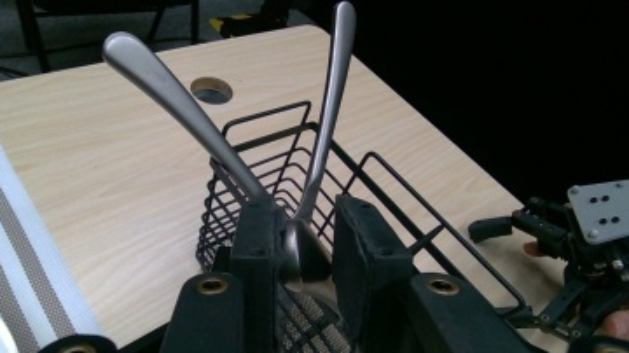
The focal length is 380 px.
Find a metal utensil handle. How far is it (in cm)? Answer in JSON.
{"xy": [128, 56], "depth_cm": 16.7}
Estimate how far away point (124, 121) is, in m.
0.381
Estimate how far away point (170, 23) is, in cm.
159.6
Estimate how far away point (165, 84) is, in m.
0.178
